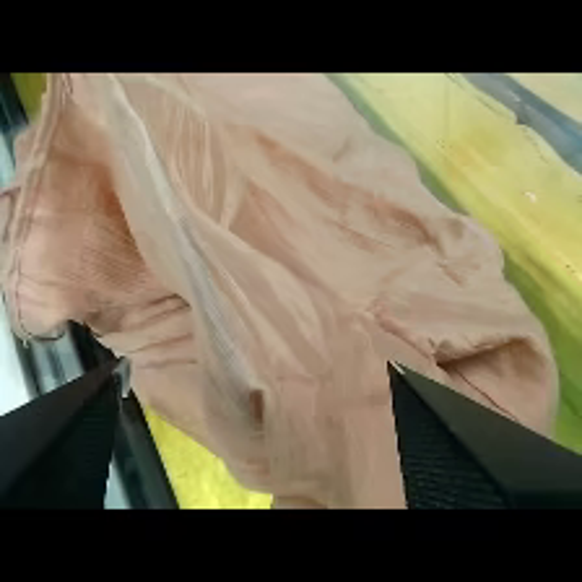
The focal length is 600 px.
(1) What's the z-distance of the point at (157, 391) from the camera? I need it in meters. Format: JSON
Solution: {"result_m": 0.418}
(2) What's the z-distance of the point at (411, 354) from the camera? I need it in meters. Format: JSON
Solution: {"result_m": 0.343}
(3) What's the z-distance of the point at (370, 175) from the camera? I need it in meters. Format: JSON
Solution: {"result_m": 0.401}
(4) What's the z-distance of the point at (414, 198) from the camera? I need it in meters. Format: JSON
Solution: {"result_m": 0.385}
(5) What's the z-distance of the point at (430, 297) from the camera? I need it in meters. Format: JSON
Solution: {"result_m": 0.360}
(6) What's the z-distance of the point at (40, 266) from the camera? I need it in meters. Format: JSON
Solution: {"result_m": 0.374}
